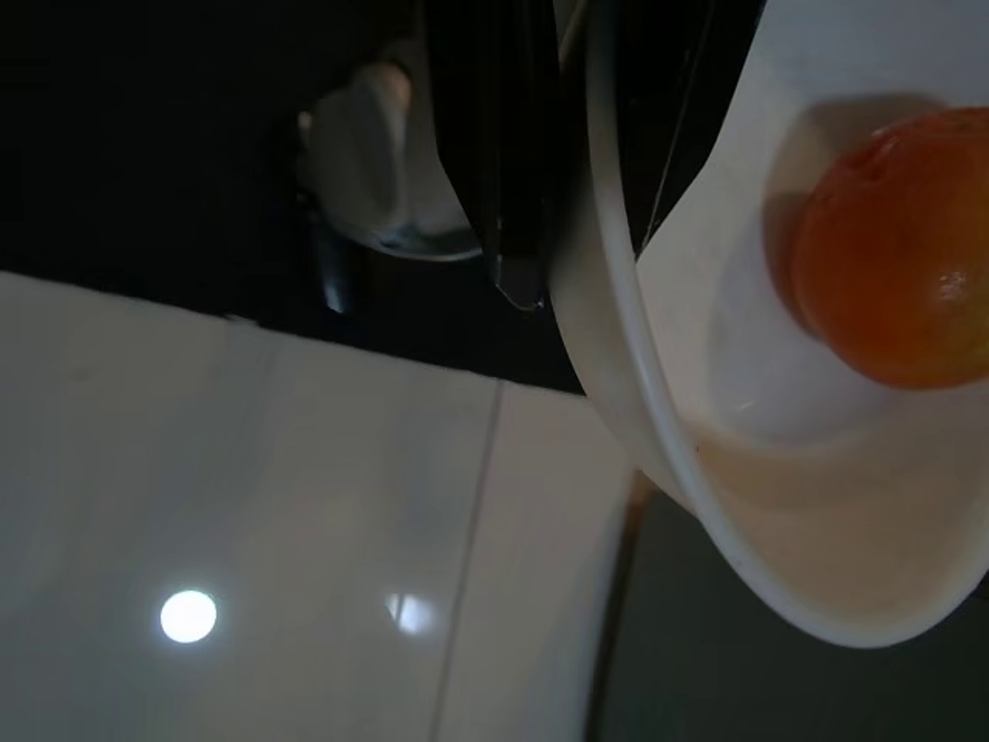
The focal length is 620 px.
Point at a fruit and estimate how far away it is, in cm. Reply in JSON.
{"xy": [897, 255], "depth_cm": 11.7}
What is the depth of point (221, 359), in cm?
53.7
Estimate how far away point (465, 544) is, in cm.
66.9
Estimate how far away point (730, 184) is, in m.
0.136
